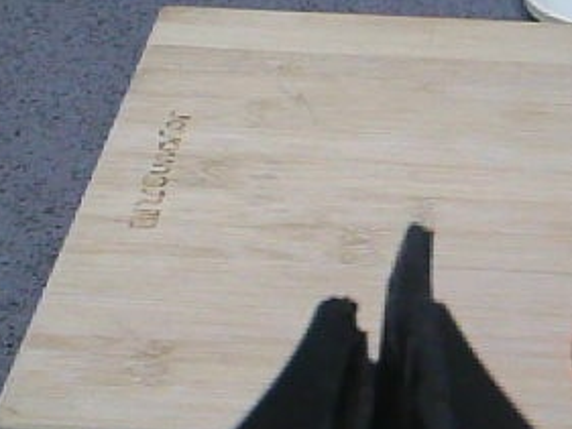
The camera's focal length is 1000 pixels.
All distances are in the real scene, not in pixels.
From the spot at (373, 123) to the spot at (43, 423) it is 18.0 cm.
From the viewpoint of this photo, the spot at (104, 94) is 47.2 cm away.
The difference in camera distance, the spot at (391, 80) minus the spot at (345, 269), is 8.3 cm.
The z-distance from the camera to the spot at (373, 123) is 42.0 cm.
For the spot at (239, 76) versus the spot at (43, 423), closer to the camera is the spot at (43, 423).
The spot at (371, 25) sits 47.6 cm from the camera.
